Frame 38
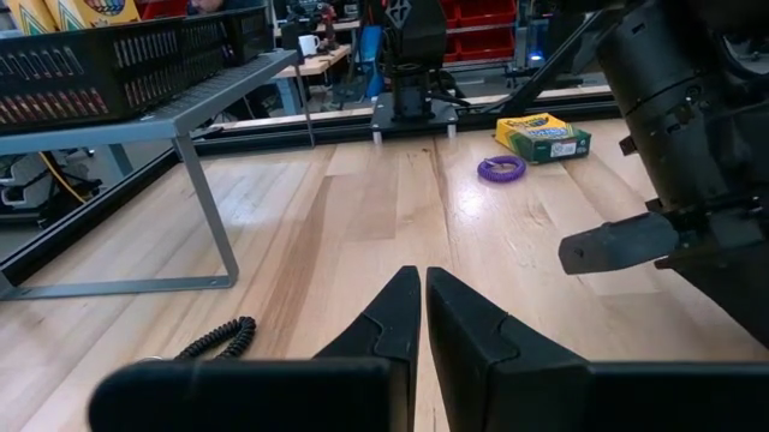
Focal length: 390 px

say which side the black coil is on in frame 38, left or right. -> left
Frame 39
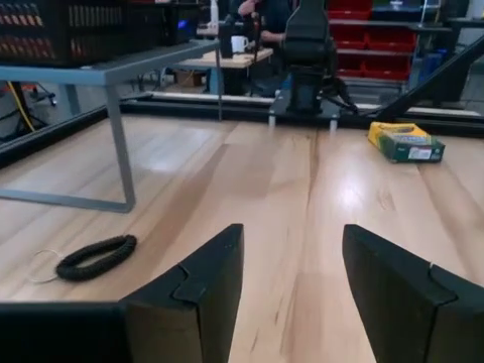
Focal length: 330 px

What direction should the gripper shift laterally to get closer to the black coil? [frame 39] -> left
